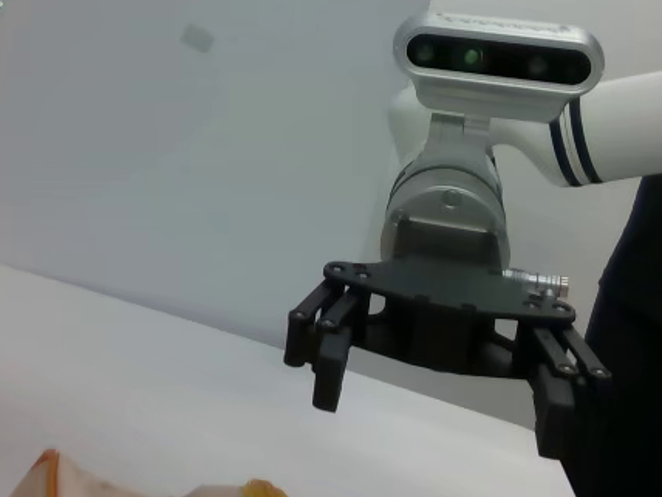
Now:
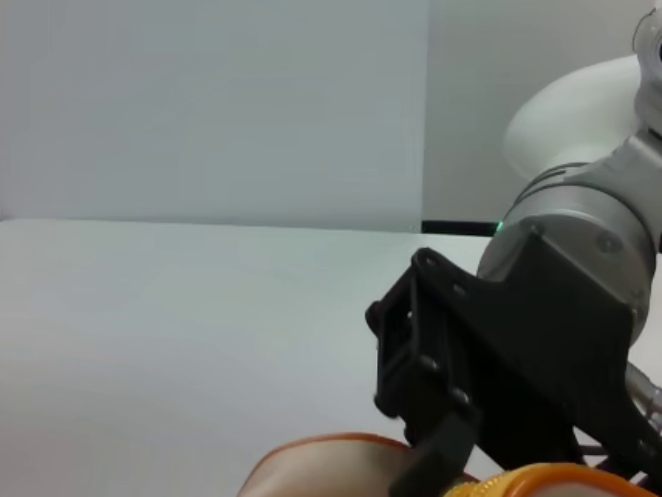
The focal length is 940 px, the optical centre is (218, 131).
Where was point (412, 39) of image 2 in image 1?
[363, 181]
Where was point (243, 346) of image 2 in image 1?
[128, 402]
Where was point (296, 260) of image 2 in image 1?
[204, 353]
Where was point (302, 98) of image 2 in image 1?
[252, 208]
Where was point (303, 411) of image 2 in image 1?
[162, 465]
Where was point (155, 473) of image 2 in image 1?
[6, 473]
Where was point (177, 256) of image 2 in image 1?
[96, 320]
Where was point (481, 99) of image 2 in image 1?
hidden
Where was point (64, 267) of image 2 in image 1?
out of view
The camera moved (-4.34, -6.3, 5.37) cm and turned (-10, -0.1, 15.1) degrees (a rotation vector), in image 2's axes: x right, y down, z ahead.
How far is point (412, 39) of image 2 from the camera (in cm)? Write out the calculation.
Match in image 1: (363, 181)
Lens distortion: small
Corrected for the turn = (363, 181) rotated by (10, 0.1, -15.1) degrees = (352, -22)
Disparity in y = -22 - 39 = -61 px
Pixels from centre = -22 - 131 = -153 px
Depth = (focal length * move down - pixels from centre * move ahead) / disparity = (940 * (-6.3) - (-153) * 5.37) / (-61) = (-5922 - (-821.61)) / (-61) = -5100.39 / (-61) = 83.6 cm
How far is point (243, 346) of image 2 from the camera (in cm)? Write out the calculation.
Match in image 1: (128, 402)
Lens distortion: small
Corrected for the turn = (128, 402) rotated by (10, 0.1, -15.1) degrees = (183, 246)
Disparity in y = 246 - 346 = -100 px
Pixels from centre = 246 - 131 = 115 px
Depth = (focal length * move down - pixels from centre * move ahead) / disparity = (940 * (-6.3) - 115 * 5.37) / (-100) = (-5922 - 617.55) / (-100) = -6539.55 / (-100) = 65.4 cm
